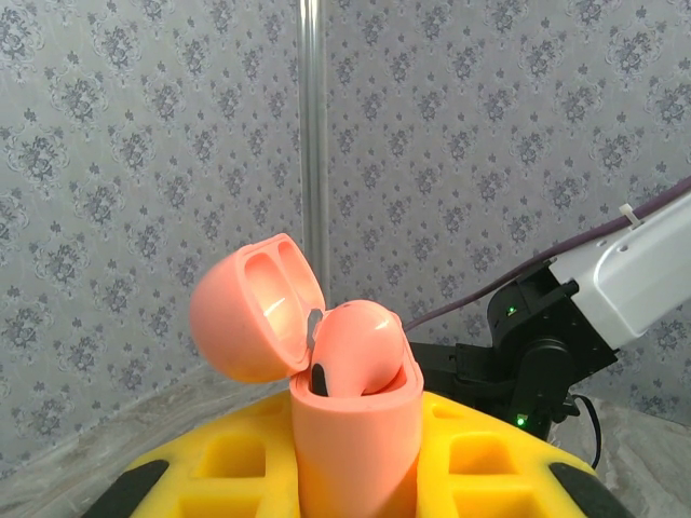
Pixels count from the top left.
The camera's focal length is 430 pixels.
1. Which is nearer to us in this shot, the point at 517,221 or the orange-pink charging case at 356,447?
the orange-pink charging case at 356,447
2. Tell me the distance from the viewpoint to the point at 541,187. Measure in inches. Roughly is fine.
26 in
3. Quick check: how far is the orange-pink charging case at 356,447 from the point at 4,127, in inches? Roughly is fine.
23 in
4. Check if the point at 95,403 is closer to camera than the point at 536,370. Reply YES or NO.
NO
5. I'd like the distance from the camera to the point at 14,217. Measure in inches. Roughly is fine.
19 in
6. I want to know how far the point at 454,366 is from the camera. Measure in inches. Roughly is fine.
12 in
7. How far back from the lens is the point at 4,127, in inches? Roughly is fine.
18 in
